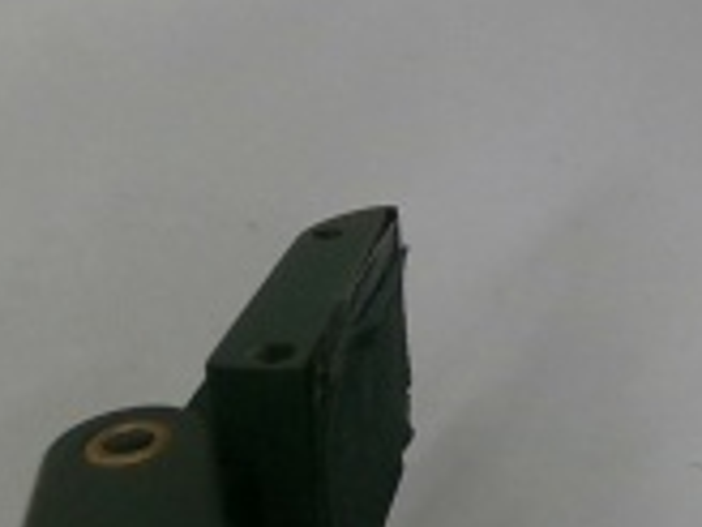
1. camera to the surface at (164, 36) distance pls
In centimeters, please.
17.8
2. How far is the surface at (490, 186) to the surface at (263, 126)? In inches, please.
1.6
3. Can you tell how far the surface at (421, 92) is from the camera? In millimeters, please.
170
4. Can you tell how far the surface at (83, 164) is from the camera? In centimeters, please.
16.9
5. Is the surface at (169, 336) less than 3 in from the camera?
no
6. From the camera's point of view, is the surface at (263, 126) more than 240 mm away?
no
